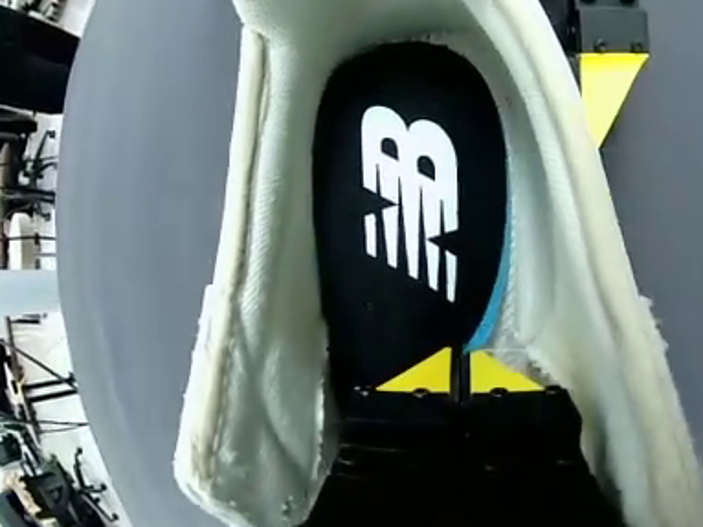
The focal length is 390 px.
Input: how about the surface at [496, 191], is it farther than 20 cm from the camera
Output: No
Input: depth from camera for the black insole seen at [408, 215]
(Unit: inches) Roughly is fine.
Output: ~4 in
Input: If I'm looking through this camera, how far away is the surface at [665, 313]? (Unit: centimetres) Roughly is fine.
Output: ~11 cm
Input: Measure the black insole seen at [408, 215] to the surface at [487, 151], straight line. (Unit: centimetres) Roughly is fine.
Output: ~3 cm
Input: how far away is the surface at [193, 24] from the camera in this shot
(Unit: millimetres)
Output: ~217 mm
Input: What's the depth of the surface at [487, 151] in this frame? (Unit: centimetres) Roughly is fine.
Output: ~9 cm
